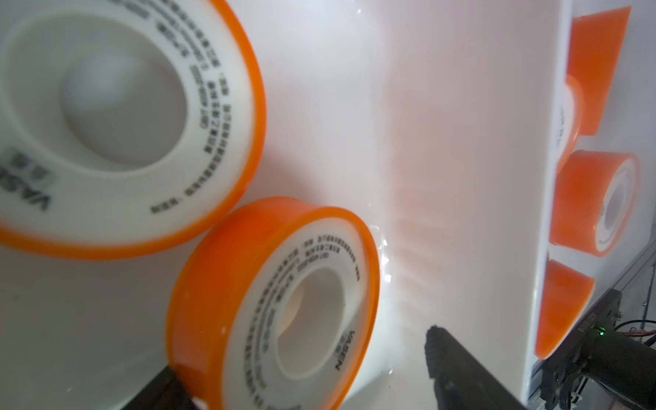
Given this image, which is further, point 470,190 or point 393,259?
point 393,259

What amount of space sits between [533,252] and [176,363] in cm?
11.6

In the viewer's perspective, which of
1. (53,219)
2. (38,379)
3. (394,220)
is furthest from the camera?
(394,220)

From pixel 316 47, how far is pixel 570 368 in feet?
1.444

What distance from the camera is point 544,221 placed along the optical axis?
0.078 m

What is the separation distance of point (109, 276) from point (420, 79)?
0.126 m

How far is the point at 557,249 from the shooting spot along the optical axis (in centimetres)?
24.2

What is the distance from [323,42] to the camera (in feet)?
0.317

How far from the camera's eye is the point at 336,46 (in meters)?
0.099

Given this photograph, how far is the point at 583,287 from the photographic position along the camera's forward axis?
17.2 centimetres

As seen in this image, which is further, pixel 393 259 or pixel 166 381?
pixel 393 259

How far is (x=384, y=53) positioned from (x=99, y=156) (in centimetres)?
10.4

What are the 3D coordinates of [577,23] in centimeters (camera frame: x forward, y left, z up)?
(14.4, -15.0, 10.2)

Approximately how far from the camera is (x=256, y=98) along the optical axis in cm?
6.8

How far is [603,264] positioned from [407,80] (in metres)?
0.419

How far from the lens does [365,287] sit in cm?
9.5

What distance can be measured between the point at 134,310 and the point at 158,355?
0.019 m

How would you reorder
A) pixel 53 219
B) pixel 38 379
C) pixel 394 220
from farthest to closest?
pixel 394 220, pixel 38 379, pixel 53 219

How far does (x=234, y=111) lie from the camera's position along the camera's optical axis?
65 millimetres

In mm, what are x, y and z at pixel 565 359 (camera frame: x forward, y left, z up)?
(291, -282, -171)

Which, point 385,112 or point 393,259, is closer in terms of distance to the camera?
point 385,112

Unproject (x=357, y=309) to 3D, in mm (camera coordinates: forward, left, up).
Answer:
(93, -11, -37)

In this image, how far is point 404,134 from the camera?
4.27 inches
